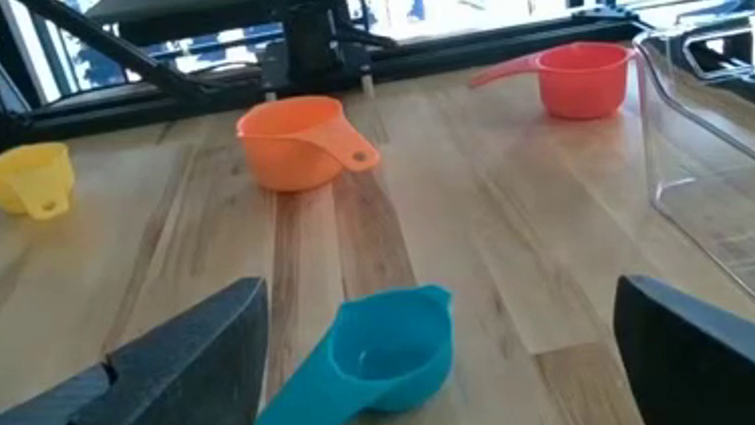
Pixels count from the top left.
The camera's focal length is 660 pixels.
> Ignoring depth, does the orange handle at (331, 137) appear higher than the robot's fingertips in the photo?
Yes.
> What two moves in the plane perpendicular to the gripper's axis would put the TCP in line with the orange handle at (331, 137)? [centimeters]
The alignment correction needed for the orange handle at (331, 137) in gripper coordinates is 5.2 cm to the left and 7.8 cm down.
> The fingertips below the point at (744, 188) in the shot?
Yes.
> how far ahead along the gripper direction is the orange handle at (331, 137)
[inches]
To be level with the orange handle at (331, 137), the gripper must still advance 14.7 in.
